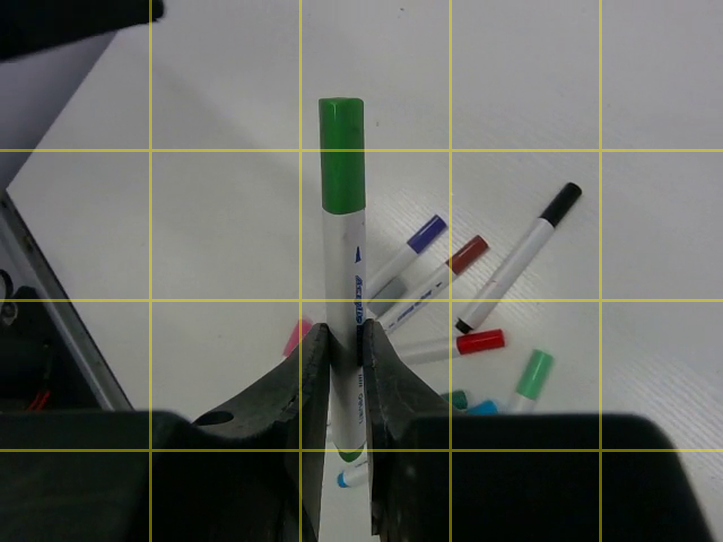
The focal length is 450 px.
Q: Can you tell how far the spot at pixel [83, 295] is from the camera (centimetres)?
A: 46.1
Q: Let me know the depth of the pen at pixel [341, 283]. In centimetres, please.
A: 13.1
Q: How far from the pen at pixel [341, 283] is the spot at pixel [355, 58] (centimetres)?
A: 31.8
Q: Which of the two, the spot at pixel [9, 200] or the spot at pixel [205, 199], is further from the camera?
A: spot at pixel [9, 200]
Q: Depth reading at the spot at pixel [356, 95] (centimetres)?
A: 37.7
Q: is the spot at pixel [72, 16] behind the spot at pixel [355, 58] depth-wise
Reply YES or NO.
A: NO
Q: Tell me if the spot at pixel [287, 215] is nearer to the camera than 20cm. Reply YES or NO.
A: NO
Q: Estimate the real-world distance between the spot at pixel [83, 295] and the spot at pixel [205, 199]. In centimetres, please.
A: 17.4
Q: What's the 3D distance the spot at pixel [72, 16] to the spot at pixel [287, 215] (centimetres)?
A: 24.3
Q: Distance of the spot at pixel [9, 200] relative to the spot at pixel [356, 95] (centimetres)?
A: 47.9
